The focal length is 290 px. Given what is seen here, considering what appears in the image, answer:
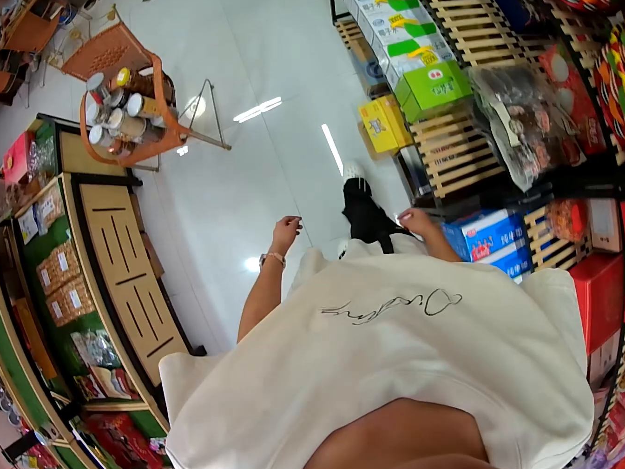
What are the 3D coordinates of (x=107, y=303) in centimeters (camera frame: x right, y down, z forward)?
(-92.8, 32.8, 102.5)

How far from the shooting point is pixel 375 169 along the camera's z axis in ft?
4.567

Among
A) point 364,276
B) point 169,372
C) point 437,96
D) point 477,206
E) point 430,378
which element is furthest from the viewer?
point 477,206

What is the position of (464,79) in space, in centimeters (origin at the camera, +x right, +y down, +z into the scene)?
(51.5, -51.5, 75.3)

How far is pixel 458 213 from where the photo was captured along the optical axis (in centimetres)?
93.1

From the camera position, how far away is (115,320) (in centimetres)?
103.3

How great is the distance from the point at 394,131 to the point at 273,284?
0.890 meters

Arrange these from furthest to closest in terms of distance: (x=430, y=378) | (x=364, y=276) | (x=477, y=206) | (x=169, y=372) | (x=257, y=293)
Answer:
(x=477, y=206), (x=257, y=293), (x=364, y=276), (x=169, y=372), (x=430, y=378)

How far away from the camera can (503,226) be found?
29.84 inches

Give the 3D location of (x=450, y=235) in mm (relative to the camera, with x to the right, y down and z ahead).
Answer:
(461, 8, 874)

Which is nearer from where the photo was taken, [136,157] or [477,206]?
[477,206]

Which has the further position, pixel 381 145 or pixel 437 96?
pixel 381 145

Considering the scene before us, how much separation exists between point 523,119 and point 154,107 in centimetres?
123.4

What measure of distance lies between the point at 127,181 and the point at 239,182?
755mm

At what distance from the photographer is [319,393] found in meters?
0.197

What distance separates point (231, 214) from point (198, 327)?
77.3 centimetres

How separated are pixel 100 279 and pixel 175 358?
1.104 metres

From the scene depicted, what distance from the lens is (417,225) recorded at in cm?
66.0

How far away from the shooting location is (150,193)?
1.601 m

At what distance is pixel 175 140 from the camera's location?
108.1 cm

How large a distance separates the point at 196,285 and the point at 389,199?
1.233m

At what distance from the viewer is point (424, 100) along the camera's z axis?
773mm
